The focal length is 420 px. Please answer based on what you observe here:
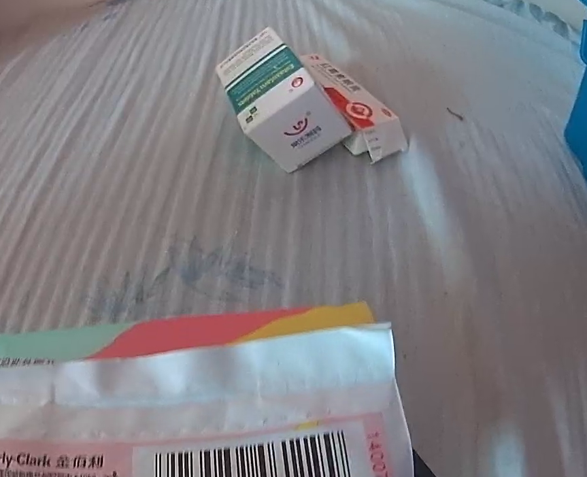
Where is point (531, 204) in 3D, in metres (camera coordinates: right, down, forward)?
(0.125, -0.023, 0.196)

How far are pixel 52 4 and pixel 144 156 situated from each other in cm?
31.5

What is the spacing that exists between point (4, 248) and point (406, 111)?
22.9 centimetres

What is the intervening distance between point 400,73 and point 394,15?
0.106 meters

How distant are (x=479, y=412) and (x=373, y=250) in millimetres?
76

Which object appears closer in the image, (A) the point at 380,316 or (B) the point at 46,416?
(B) the point at 46,416

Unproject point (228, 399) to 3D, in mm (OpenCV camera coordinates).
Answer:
(-11, 27, 67)

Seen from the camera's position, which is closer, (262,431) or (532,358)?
(262,431)

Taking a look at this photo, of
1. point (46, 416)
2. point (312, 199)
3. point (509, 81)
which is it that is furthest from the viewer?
point (509, 81)

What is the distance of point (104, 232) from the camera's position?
6.97 inches

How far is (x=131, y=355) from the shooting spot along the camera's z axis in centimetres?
6.9

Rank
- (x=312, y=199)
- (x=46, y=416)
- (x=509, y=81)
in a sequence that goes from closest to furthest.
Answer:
(x=46, y=416) → (x=312, y=199) → (x=509, y=81)

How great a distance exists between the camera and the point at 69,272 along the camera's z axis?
164mm

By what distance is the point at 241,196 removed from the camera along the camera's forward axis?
0.190 m

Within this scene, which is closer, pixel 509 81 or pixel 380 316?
pixel 380 316

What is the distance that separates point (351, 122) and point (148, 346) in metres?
0.157

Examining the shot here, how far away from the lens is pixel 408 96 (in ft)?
0.805

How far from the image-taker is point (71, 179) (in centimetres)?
19.8

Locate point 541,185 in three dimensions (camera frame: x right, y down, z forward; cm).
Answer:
(13.9, -3.5, 20.6)

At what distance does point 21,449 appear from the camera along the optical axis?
0.183 feet

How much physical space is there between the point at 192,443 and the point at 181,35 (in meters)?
0.312

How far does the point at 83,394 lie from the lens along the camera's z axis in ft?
0.209

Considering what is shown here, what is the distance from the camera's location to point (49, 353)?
6.8 centimetres
